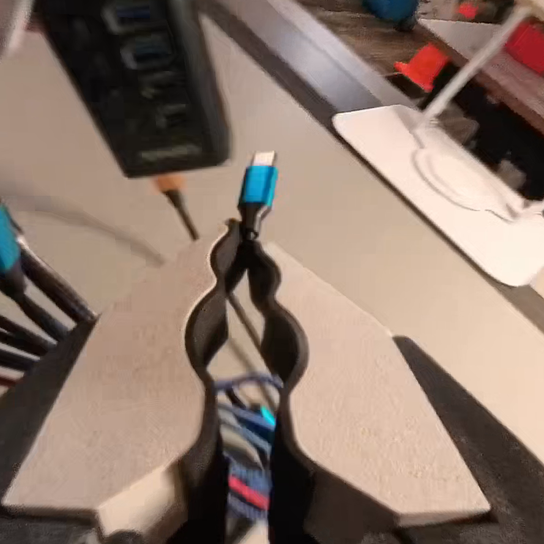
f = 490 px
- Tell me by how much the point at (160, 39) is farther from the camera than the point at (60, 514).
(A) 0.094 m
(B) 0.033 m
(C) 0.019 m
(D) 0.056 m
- A
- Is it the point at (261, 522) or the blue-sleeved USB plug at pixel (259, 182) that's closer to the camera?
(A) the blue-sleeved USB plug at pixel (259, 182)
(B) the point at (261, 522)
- A
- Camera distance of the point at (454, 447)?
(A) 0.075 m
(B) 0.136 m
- A
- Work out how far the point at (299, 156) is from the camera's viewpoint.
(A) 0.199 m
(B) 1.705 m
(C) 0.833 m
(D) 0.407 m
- D
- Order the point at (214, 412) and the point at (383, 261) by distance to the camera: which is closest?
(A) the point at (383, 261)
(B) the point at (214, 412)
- B
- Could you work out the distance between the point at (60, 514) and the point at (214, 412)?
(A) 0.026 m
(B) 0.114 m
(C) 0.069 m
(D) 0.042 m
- A
